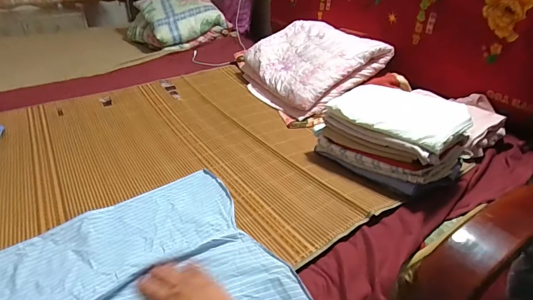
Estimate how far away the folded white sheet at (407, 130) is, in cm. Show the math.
Endpoints: (327, 102), (461, 139)
True size ~ 32.6 cm
Apparent size = sqrt((461 - 327)**2 + (139 - 102)**2) = 139 px
Focal length ~ 330 px
Distance from the camera = focal length * true size / apparent size = 330 * 32.6 / 139 = 77.4 cm
